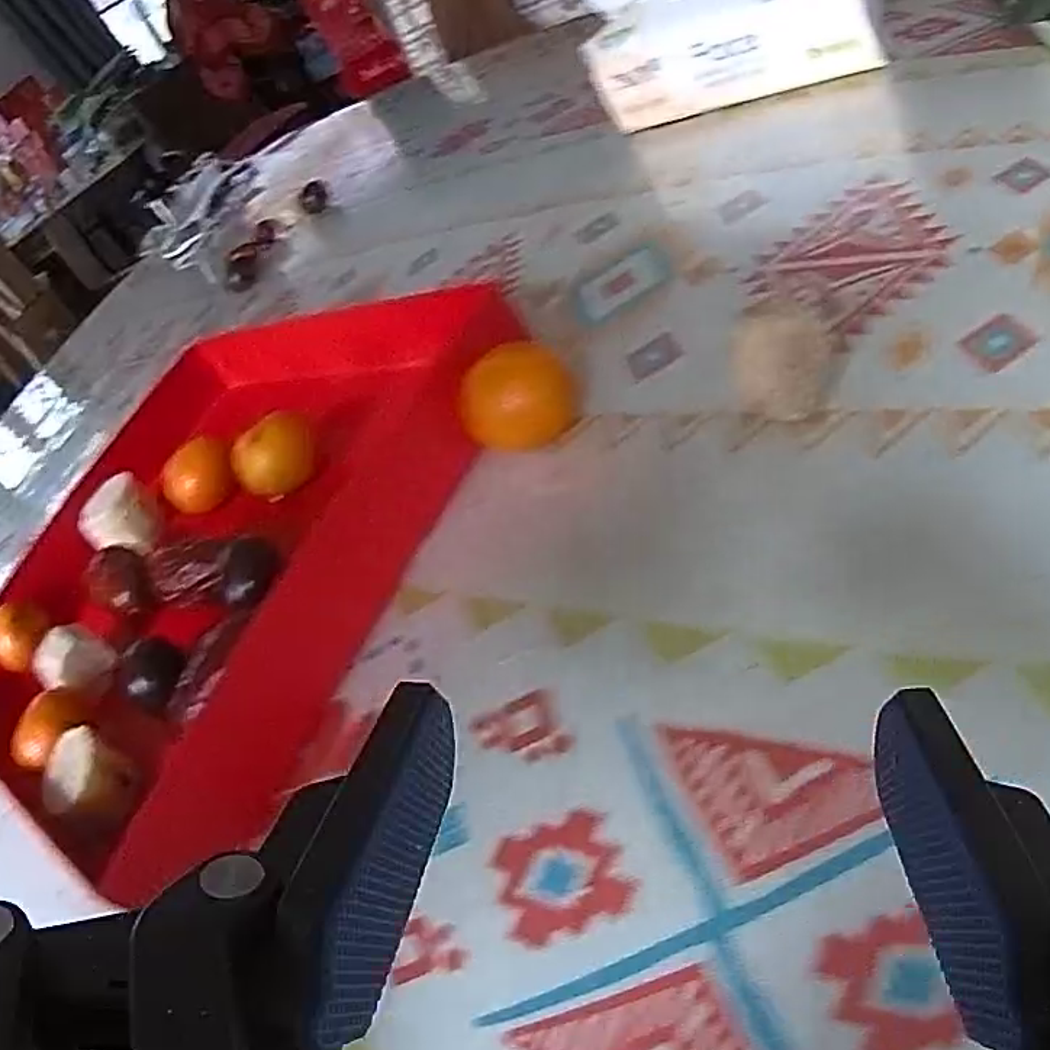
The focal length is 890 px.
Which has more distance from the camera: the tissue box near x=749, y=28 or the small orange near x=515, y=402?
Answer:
the tissue box
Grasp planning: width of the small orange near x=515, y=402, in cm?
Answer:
4 centimetres
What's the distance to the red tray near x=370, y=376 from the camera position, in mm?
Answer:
370 millimetres
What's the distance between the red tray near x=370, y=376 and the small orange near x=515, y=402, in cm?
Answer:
13 centimetres
